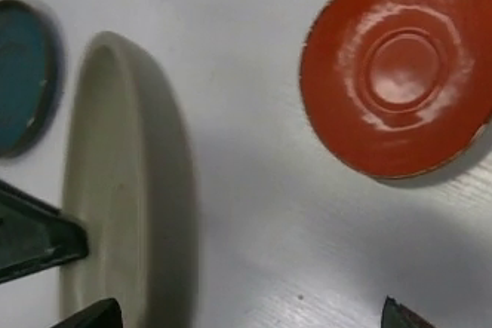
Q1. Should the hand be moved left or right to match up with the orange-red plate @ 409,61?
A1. Right, I think.

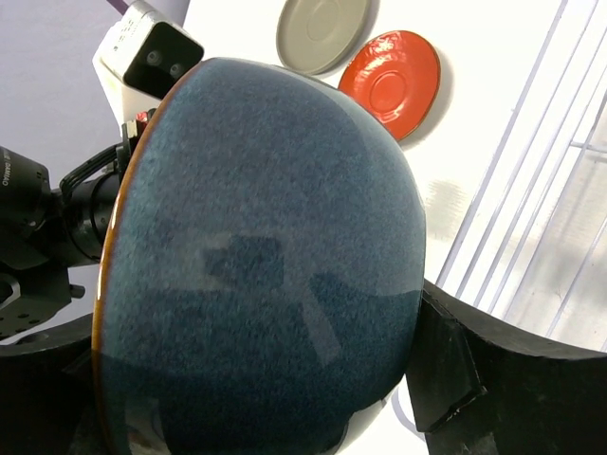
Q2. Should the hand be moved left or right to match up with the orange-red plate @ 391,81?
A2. Right, I think.

